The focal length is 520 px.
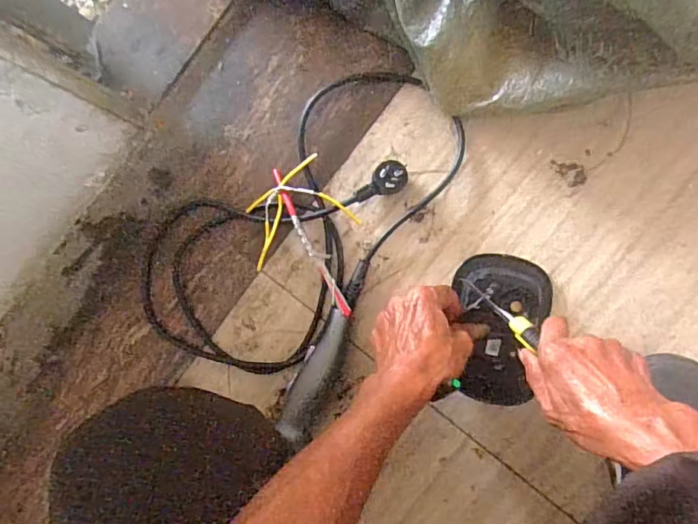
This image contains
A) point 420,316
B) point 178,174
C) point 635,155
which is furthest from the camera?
point 178,174

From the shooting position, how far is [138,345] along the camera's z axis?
0.58 m

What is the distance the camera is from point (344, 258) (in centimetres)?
53.7

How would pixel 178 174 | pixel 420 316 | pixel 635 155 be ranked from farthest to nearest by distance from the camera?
pixel 178 174
pixel 635 155
pixel 420 316

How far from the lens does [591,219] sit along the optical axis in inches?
20.04

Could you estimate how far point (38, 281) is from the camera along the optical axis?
57.8 cm

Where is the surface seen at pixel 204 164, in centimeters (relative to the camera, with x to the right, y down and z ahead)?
(-15.6, -10.5, 56.2)

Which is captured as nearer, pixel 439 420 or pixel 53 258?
pixel 439 420

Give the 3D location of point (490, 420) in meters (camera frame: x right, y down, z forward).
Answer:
(0.140, 0.158, 0.519)

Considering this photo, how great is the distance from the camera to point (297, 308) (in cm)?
54.6

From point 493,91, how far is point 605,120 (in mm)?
125

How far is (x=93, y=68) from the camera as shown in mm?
567

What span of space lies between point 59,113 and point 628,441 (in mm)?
505

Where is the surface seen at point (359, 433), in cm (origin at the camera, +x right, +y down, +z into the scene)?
(0.7, 10.9, 33.1)

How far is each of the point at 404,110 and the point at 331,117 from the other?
0.08 metres

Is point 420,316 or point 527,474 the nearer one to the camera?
point 420,316

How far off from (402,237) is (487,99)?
0.15 meters

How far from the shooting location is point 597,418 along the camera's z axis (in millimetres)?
361

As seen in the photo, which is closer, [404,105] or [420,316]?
[420,316]

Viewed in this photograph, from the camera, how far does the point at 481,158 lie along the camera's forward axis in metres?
0.53

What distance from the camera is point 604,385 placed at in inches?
14.53

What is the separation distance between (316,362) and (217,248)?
163mm

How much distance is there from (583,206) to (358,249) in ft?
0.74
